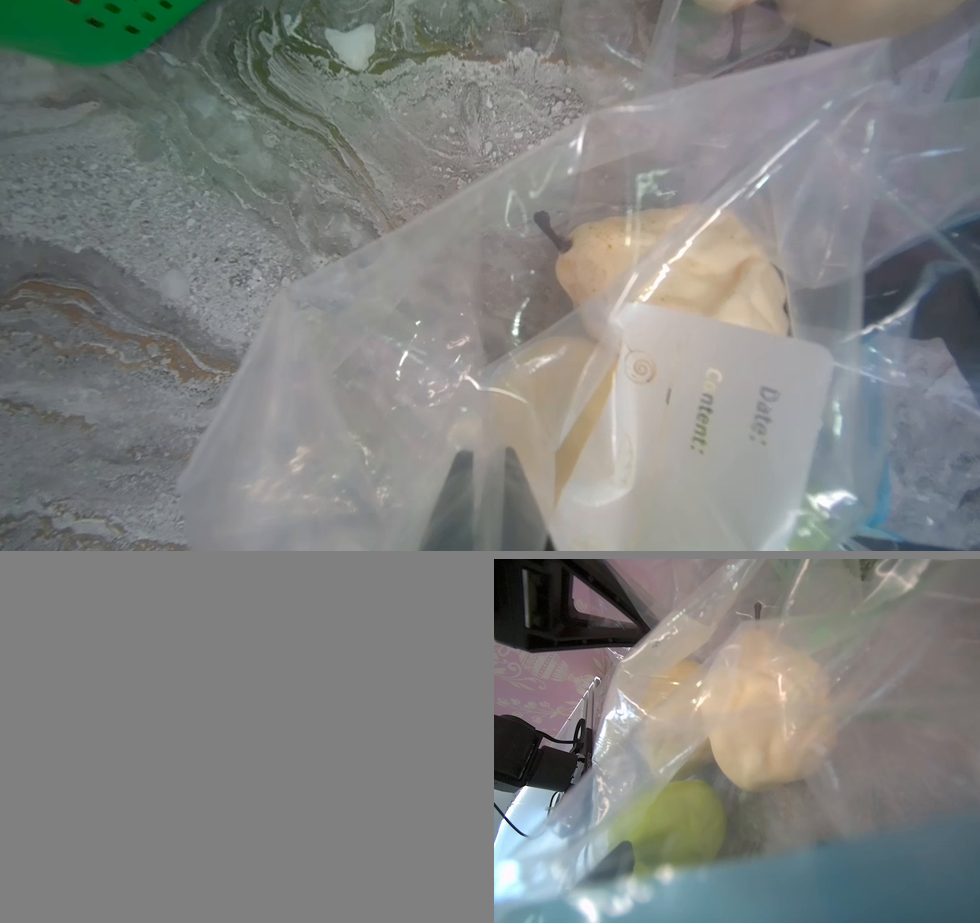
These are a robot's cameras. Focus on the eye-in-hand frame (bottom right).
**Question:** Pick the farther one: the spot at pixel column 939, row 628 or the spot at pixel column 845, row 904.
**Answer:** the spot at pixel column 939, row 628

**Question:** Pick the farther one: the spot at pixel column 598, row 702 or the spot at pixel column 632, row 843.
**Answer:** the spot at pixel column 598, row 702

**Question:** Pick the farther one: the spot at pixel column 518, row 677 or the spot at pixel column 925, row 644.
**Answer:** the spot at pixel column 518, row 677

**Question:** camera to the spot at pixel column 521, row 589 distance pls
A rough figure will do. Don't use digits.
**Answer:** ten centimetres

